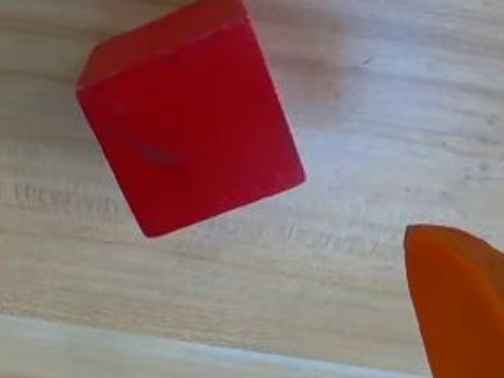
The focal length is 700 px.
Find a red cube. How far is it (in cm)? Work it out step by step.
Pixel: (180, 102)
Edge pixels: (102, 146), (272, 84)
Apparent size = sqrt((272 - 102)**2 + (146 - 84)**2) = 181 px
True size ~ 3.9 cm
Depth = focal length * true size / apparent size = 700 * 3.9 / 181 = 15.1 cm
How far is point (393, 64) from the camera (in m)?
0.18
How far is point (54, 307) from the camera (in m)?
0.22
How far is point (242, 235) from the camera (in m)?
0.21
